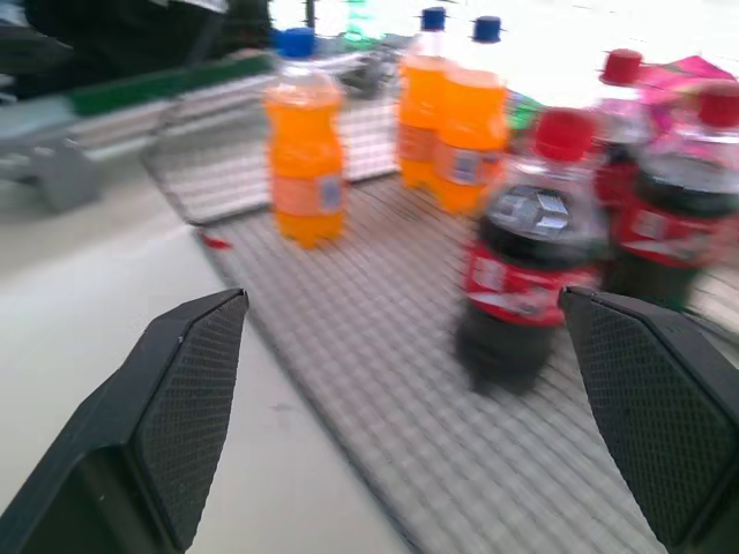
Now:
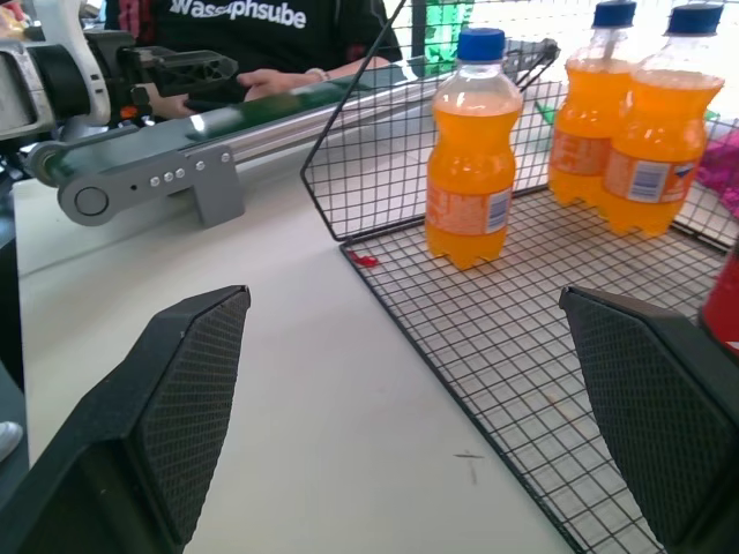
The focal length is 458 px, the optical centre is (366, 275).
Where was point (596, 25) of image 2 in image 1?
[423, 28]
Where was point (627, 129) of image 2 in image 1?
[446, 121]
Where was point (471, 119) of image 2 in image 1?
[296, 111]
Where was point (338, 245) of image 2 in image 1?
[192, 229]
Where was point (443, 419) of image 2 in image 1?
[269, 381]
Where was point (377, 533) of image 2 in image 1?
hidden
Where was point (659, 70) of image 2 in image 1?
[466, 70]
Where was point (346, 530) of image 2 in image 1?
hidden
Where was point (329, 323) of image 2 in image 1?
[175, 303]
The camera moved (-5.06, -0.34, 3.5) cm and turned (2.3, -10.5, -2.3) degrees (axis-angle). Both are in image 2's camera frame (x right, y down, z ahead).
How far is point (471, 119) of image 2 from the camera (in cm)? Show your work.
Same point in image 1: (296, 111)
Lens distortion: small
Corrected for the turn = (296, 111) rotated by (-2.3, 10.5, 2.3) degrees = (387, 132)
Disparity in x = 387 - 471 = -84 px
Pixels from centre = 387 - 366 = 21 px
Depth = (focal length * move right - pixels from centre * move ahead) / disparity = (458 * (-5.06) - 21 * 3.5) / (-84) = (-2317.48 - 73.5) / (-84) = -2390.98 / (-84) = 28.5 cm
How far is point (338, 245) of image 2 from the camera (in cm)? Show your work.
Same point in image 1: (192, 229)
Lens distortion: small
Corrected for the turn = (192, 229) rotated by (-2.3, 10.5, 2.3) degrees = (285, 244)
Disparity in x = 285 - 338 = -53 px
Pixels from centre = 285 - 366 = -81 px
Depth = (focal length * move right - pixels from centre * move ahead) / disparity = (458 * (-5.06) - (-81) * 3.5) / (-53) = (-2317.48 - (-283.5)) / (-53) = -2033.98 / (-53) = 38.4 cm
